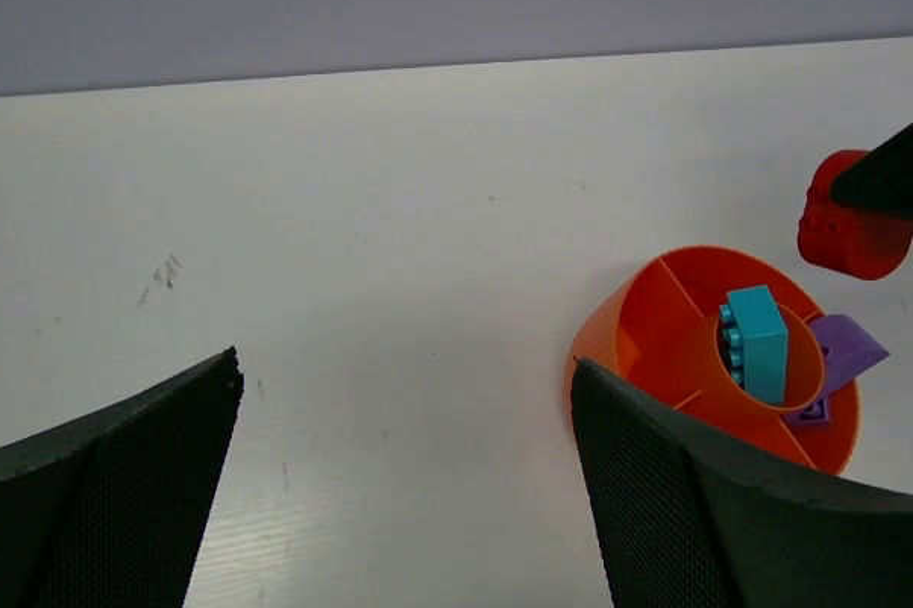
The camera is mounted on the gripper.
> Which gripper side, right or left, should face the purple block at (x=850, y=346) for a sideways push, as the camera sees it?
right
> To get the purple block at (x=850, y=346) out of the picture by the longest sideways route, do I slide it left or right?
left
